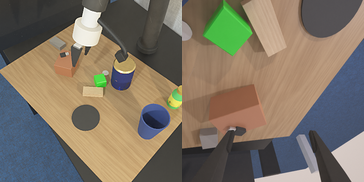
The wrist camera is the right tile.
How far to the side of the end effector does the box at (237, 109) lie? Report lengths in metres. It comes to 0.056 metres left.
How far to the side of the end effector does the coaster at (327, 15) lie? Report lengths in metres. It comes to 0.080 metres right.
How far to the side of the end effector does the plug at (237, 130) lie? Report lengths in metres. It comes to 0.061 metres left.
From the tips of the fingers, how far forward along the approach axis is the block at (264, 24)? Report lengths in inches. Approx. 3.8 inches.
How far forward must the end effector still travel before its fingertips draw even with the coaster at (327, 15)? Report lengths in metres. Close to 0.136 metres.
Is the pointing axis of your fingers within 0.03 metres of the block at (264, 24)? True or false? false
